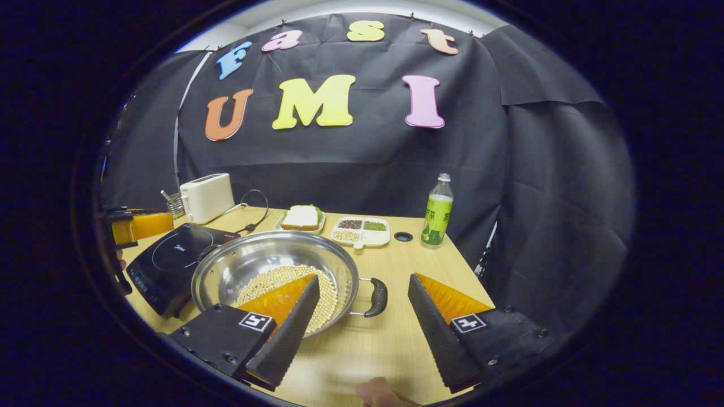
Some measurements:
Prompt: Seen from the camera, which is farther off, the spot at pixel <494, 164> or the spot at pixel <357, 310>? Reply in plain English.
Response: Of the pair the spot at pixel <494, 164> and the spot at pixel <357, 310>, the one farther out is the spot at pixel <494, 164>.

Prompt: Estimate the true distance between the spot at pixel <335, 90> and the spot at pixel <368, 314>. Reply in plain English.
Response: The straight-line distance between the spot at pixel <335, 90> and the spot at pixel <368, 314> is 34.3 in.

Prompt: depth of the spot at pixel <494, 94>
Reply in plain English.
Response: By my estimate, the spot at pixel <494, 94> is 21.8 in from the camera.

